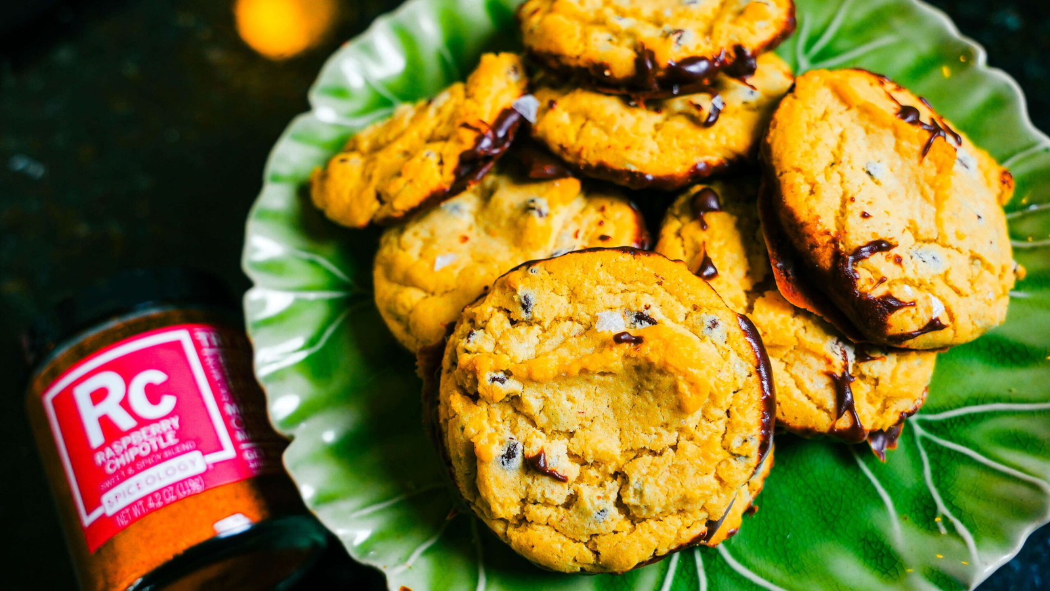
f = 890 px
Operator: Estimate the physical length of the black jar lid from the picture. Report lengths in mm.
Robot: Approx. 52 mm
Operator: What distance is the black jar lid from the camera at in mm?
Robot: Approx. 227 mm
